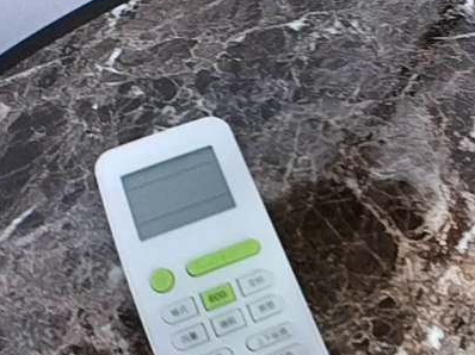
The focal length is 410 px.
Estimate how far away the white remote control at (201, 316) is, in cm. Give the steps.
Actual size ~ 5.4 cm
Edge pixels: (149, 340), (294, 277)
Size in pixels = sqrt((294 - 149)**2 + (340 - 277)**2) = 158 px
Depth = focal length * actual size / size in pixels = 410 * 5.4 / 158 = 14.0 cm
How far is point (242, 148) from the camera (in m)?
0.171
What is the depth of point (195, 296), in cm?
13.5
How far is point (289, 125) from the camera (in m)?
0.177
